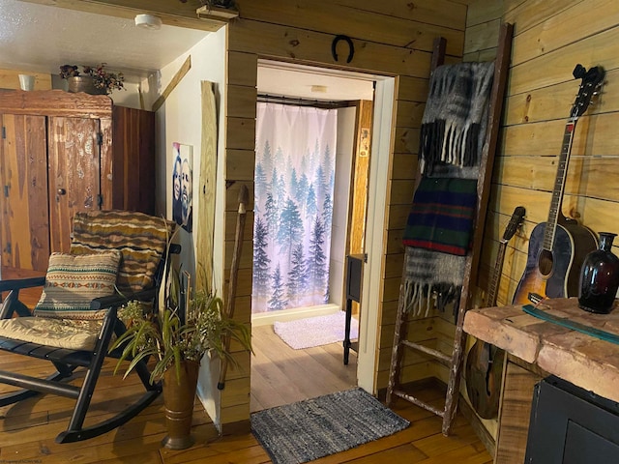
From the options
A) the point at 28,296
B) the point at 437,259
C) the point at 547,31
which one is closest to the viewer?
the point at 547,31

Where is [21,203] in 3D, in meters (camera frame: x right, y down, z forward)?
(-2.16, -0.21, 3.63)

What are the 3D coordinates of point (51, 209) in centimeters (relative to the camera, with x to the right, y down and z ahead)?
(-194, -17, 363)

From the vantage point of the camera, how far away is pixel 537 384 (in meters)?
1.22

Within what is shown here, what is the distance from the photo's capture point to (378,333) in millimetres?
2727

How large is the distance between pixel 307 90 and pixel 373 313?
181cm

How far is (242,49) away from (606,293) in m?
1.67

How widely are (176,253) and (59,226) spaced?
131 cm

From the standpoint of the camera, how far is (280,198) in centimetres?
404

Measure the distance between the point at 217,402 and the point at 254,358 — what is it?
0.95 metres

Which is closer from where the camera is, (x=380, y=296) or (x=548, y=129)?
(x=548, y=129)

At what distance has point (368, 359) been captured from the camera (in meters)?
2.81

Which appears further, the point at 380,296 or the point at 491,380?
the point at 380,296

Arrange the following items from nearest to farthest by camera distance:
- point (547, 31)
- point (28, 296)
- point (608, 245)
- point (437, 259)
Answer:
point (608, 245) < point (547, 31) < point (437, 259) < point (28, 296)

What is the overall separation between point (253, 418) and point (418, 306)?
1078 millimetres

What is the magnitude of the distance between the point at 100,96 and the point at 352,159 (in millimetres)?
2008

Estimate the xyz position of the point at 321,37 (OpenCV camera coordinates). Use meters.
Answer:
(0.06, -0.92, 2.28)

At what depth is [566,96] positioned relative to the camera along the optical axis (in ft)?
6.36

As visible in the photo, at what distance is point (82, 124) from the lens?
3.51 meters

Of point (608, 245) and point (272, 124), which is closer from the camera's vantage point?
point (608, 245)

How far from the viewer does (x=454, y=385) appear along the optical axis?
2414 mm

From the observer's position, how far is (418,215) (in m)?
2.48

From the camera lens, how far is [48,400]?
260cm
